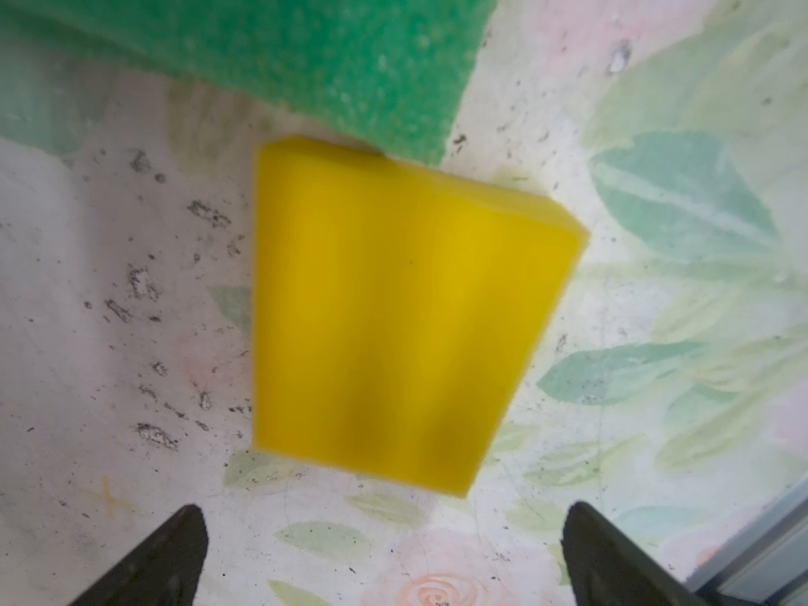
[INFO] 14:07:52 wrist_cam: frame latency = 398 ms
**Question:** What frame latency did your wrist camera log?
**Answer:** The logged frame latency was 398 ms.

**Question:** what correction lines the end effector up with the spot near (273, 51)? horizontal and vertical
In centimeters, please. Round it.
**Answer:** 2 to the left and 10 up

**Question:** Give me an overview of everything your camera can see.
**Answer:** A smooth yellow block sits on a worn, pale surface printed with leaves and flowers. Part of a green, rough-textured object shows at the top, and a metallic edge is visible at the lower right. Two dark, blurry gripper tips come in from the bottom.

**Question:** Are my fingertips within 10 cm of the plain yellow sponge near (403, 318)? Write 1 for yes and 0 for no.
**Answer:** 1

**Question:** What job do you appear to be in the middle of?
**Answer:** Probably picking up a block

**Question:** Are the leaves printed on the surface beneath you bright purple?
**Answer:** No, they're green.

